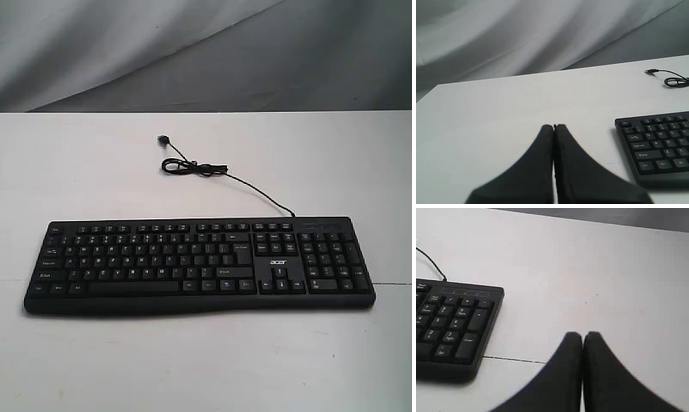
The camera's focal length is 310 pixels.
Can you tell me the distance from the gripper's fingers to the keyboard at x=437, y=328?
Around 25.4 centimeters
